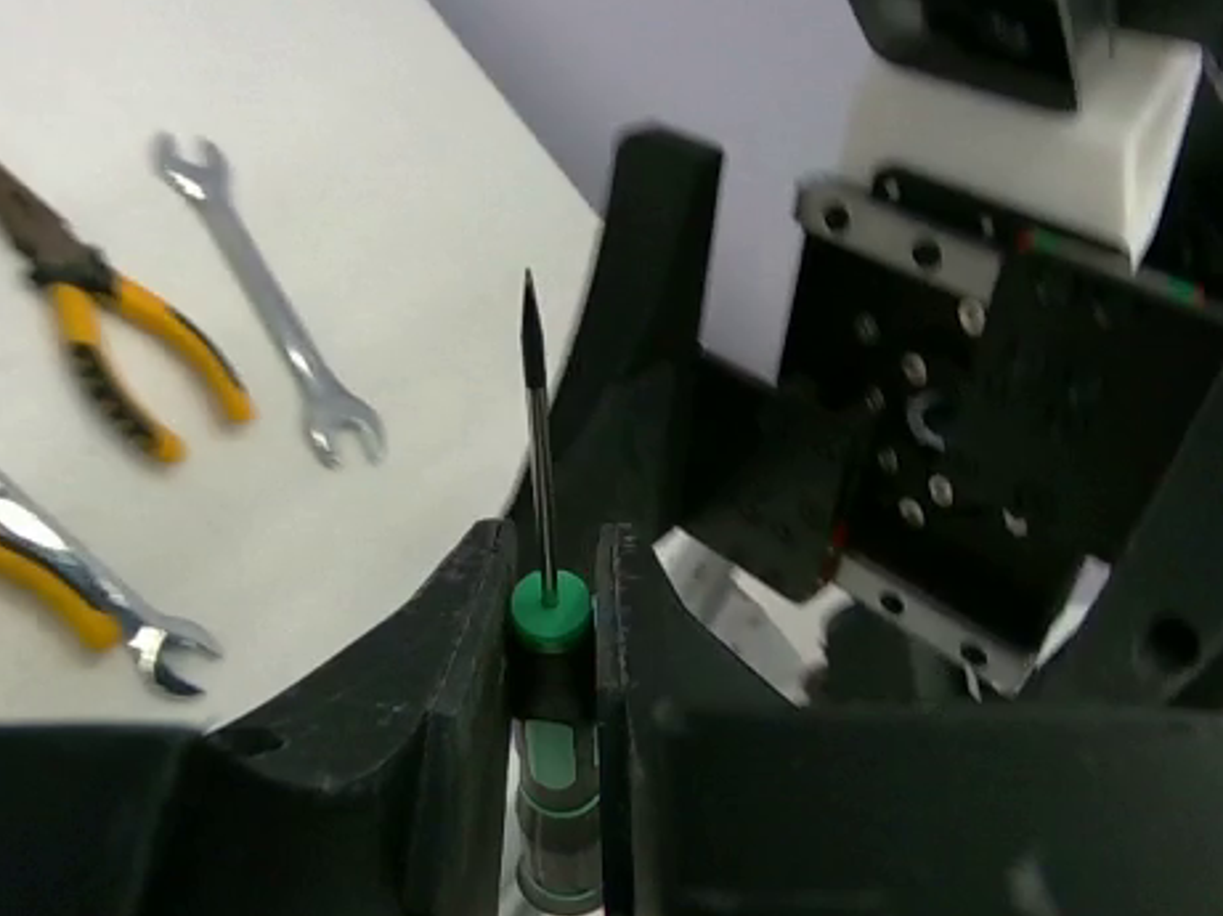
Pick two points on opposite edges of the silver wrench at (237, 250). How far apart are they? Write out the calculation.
Actual size ~ 16.2 cm
Opposite edges: (170, 137), (343, 429)
Apparent size = sqrt((343 - 170)**2 + (429 - 137)**2) = 339 px
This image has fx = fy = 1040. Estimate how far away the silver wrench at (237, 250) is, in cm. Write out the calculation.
Depth = focal length * actual size / apparent size = 1040 * 16.2 / 339 = 49.7 cm
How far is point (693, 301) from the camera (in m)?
0.21
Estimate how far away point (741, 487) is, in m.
0.24
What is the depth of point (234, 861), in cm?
4.4
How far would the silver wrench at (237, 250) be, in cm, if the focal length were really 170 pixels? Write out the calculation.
Depth = focal length * actual size / apparent size = 170 * 16.2 / 339 = 8.1 cm
